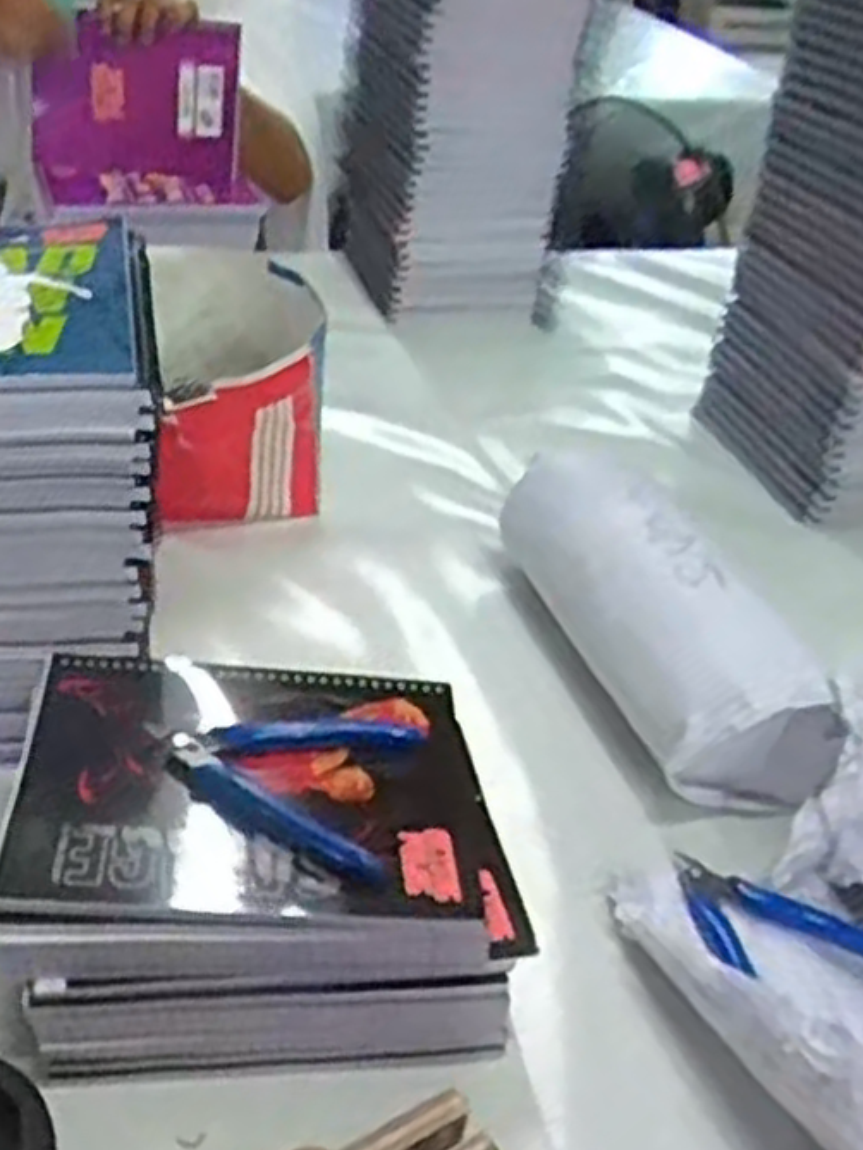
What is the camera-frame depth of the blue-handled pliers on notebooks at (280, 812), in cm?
54.3
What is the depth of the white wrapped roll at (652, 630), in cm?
72.7
